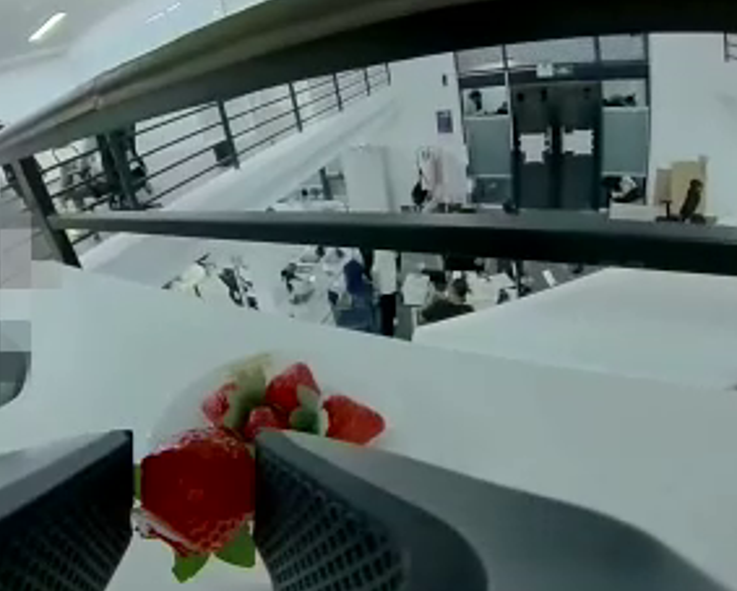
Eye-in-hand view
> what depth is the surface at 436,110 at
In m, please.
7.574 meters
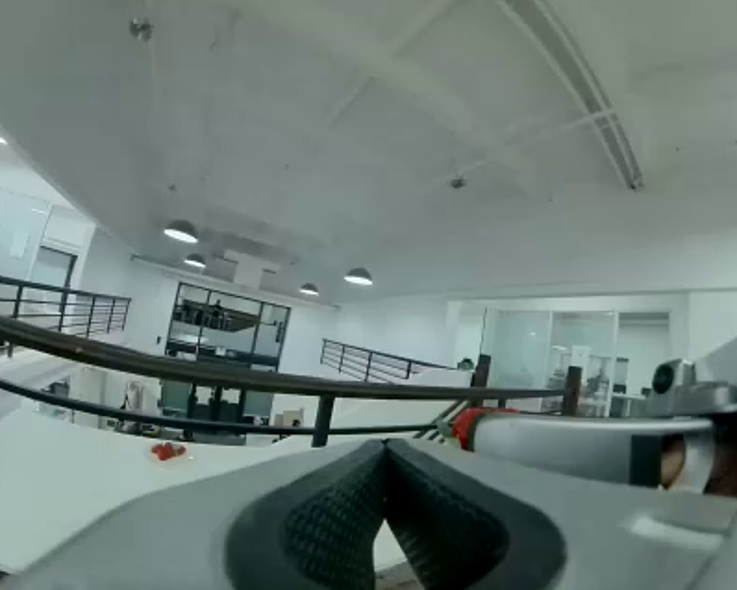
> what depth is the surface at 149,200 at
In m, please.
5.306 meters
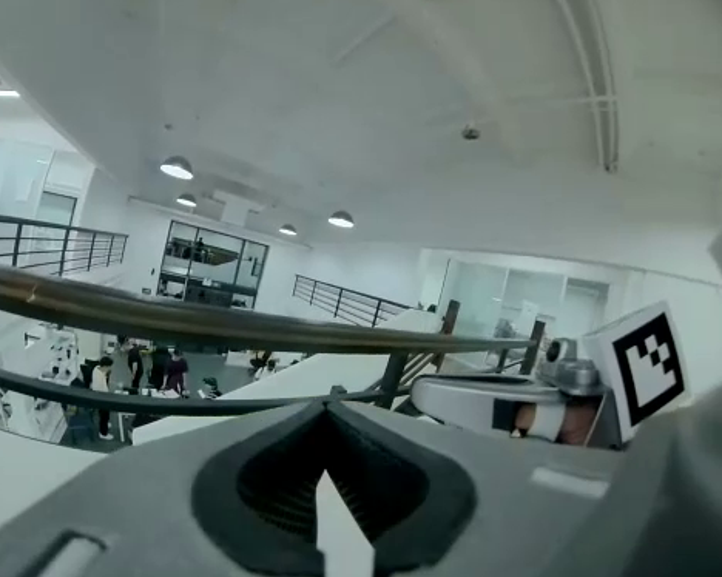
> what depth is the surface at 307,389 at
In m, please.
2.403 meters
